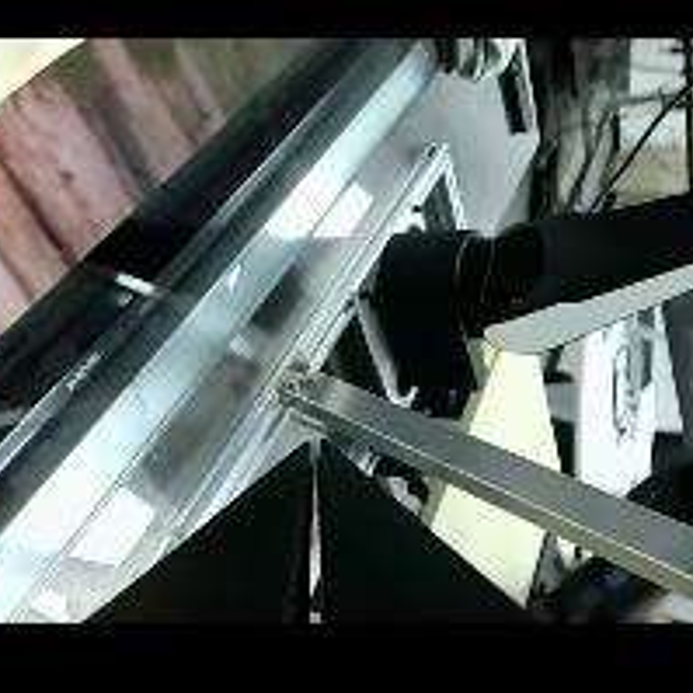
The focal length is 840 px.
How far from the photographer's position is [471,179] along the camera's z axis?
3.120 ft

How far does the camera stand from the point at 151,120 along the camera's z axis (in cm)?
50.3

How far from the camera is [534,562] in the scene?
3.598 feet

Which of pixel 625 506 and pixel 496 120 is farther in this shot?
pixel 496 120

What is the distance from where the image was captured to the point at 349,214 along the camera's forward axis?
0.698 metres

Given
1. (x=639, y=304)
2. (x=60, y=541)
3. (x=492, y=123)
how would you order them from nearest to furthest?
1. (x=60, y=541)
2. (x=639, y=304)
3. (x=492, y=123)

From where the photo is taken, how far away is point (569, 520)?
459 mm

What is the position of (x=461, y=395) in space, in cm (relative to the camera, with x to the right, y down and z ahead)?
(11.5, 4.9, 84.3)

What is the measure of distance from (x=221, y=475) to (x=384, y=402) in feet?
0.384

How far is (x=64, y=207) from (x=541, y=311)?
13.72 inches

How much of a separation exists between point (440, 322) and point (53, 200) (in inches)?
13.44

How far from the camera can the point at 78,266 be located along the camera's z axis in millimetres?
461

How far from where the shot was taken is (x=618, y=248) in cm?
59.6

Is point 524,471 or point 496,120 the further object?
point 496,120

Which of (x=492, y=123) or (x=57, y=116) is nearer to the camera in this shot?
(x=57, y=116)

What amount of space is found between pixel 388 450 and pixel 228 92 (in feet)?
0.872

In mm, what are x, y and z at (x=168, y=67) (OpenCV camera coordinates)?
(-110, -172, 511)

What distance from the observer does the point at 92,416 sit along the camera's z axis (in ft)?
1.493

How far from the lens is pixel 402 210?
74.6cm

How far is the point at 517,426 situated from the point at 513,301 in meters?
0.349

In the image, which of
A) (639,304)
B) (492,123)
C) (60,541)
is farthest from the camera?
(492,123)

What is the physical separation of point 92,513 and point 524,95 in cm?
82.2

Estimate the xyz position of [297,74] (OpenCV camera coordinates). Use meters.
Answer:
(-0.038, -0.210, 0.643)
